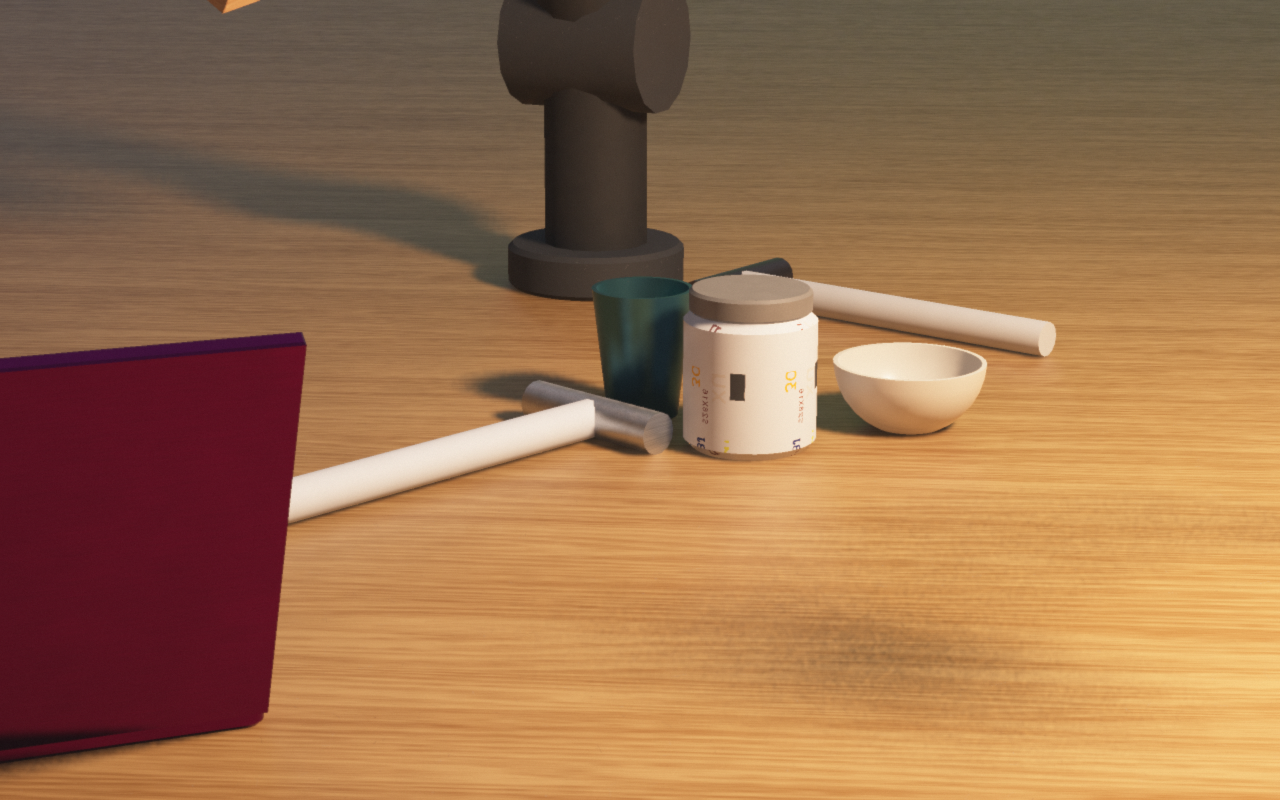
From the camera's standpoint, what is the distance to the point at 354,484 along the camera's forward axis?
4.507ft

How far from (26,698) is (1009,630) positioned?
480 millimetres

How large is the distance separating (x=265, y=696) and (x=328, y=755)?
4.3cm

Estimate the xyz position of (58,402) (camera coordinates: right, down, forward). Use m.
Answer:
(-0.221, 0.001, 0.912)

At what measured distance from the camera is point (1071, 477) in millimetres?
1445

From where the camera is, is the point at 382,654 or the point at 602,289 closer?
the point at 382,654

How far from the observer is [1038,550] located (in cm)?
131.5

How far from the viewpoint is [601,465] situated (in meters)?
1.468

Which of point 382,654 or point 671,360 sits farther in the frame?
point 671,360

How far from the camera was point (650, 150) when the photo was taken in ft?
8.473

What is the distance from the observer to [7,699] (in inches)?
40.03

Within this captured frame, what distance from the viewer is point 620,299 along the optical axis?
1.530m

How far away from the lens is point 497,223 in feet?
7.203

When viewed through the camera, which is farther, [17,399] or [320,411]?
[320,411]

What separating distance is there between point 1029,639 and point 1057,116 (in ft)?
5.632

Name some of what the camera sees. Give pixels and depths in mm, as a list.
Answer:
- cup (642, 339): 1537 mm
- bowl (909, 397): 1500 mm

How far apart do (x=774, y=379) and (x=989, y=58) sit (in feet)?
6.427

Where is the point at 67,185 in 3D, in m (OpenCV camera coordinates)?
(-0.568, -0.213, 2.379)
